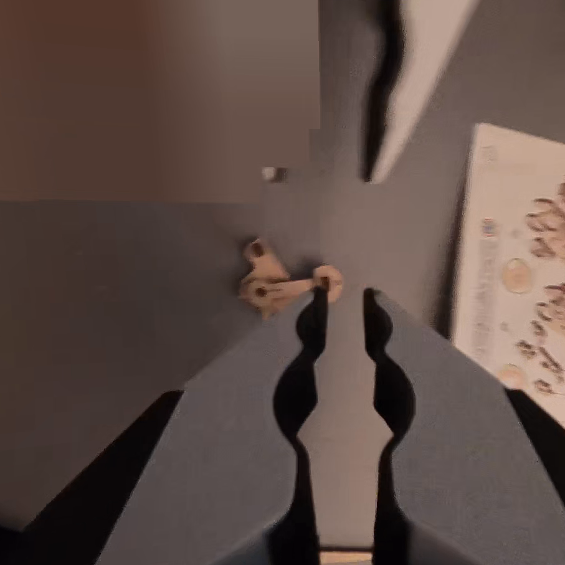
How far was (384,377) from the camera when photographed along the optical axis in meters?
0.104

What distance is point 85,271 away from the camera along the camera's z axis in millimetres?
201

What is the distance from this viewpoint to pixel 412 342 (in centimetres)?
10.5

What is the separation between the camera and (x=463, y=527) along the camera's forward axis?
63 millimetres

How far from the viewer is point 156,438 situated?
3.38 inches

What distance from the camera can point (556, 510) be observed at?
64 mm

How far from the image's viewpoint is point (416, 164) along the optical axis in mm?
210

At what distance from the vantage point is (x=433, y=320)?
20.5 centimetres
